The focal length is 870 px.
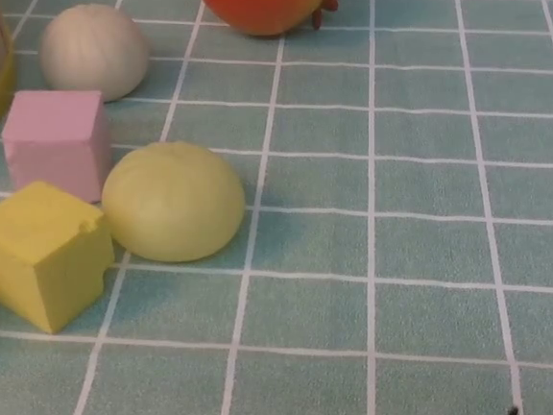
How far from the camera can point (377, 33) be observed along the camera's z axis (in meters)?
0.48

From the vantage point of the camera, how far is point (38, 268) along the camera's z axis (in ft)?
0.94

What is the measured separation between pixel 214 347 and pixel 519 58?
0.25 m

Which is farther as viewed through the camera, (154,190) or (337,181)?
(337,181)

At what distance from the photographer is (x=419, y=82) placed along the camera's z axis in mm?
442

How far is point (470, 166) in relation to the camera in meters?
0.39

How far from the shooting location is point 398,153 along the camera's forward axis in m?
0.40

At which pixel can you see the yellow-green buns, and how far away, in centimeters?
(174,201), 31.7 centimeters

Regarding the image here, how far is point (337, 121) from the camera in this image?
415mm

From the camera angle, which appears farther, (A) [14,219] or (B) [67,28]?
(B) [67,28]

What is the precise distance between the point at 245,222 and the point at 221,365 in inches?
3.04

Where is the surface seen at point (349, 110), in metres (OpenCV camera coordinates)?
(0.035, -0.046, 0.423)

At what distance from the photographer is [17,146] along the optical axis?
0.34 metres

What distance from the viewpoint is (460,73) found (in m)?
0.45

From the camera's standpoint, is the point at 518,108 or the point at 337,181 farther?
the point at 518,108

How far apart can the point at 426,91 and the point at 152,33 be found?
0.15 m

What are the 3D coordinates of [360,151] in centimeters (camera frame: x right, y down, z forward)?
(3.8, -2.5, 39.7)

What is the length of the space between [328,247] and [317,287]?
0.078ft
